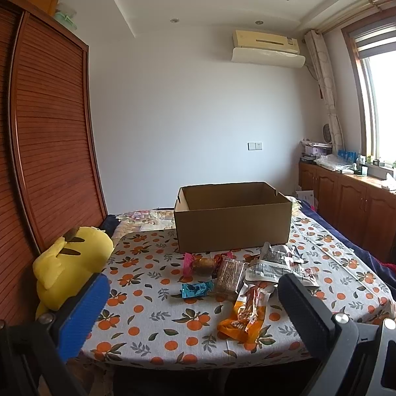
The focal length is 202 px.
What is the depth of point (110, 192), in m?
2.279
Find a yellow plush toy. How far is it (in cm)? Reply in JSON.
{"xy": [71, 261], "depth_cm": 61.0}
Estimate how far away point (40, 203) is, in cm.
66.2
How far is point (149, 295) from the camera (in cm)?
38.8
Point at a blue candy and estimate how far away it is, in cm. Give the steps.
Position in the image: (196, 289)
Edges: (180, 292), (214, 287)
Size in the image = sqrt((214 - 180)^2 + (292 - 287)^2) = 34 px
True size ≈ 6.8 cm
Depth = focal length * true size / size in the image = 202 * 6.8 / 34 = 40.4 cm
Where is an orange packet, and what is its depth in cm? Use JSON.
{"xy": [245, 314], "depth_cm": 30.0}
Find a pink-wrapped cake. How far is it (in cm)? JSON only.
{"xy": [200, 264], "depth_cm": 42.6}
